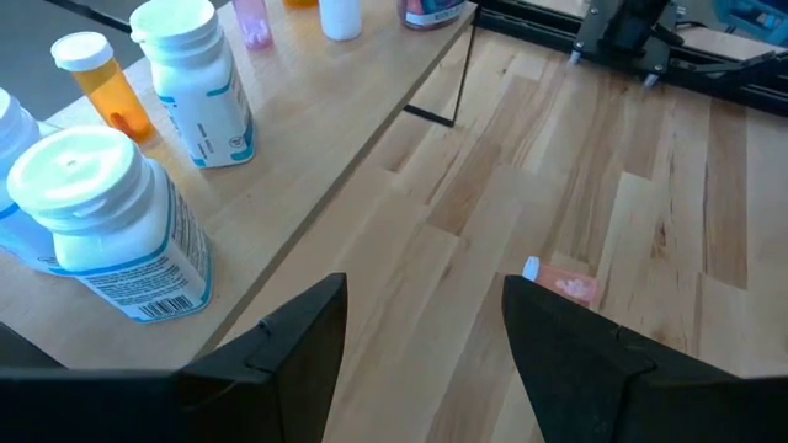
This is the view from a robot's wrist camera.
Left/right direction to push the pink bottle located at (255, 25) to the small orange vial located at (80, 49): left.
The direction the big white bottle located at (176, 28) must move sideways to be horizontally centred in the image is right.
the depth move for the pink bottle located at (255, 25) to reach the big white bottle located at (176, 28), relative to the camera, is closer
